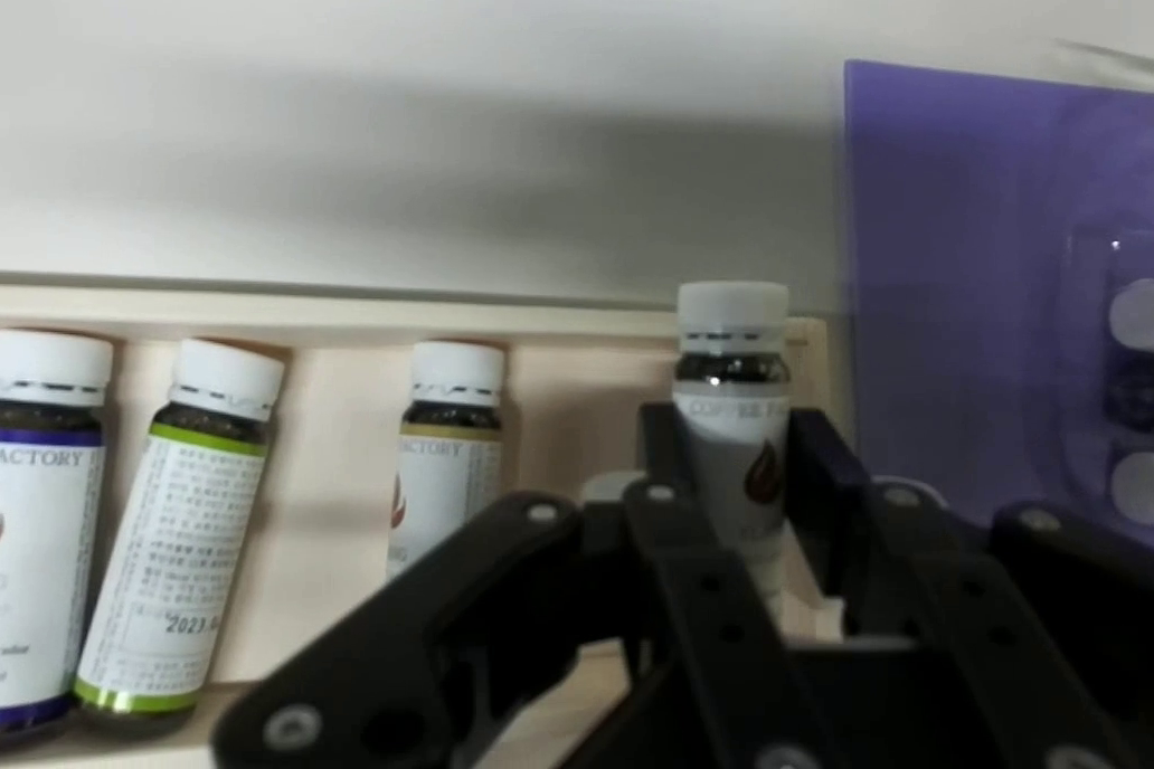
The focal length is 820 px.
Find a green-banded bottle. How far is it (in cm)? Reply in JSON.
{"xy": [176, 556], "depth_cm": 16.8}
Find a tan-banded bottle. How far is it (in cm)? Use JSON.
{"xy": [445, 483], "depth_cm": 18.4}
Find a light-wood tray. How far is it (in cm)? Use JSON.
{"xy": [314, 307], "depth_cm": 19.2}
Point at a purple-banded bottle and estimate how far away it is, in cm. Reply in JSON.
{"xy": [25, 544], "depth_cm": 16.2}
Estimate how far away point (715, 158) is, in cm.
23.2
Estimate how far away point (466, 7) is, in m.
0.21
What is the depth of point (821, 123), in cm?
24.2
